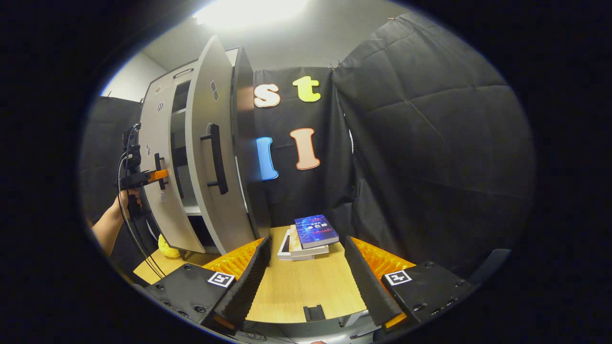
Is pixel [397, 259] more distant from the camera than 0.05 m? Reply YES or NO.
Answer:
YES
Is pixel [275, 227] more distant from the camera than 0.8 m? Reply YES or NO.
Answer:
NO
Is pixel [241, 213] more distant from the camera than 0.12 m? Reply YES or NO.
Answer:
YES
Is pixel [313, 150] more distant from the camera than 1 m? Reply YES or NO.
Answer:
NO
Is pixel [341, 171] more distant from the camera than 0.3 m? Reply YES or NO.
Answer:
YES
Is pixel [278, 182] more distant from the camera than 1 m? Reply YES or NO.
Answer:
NO
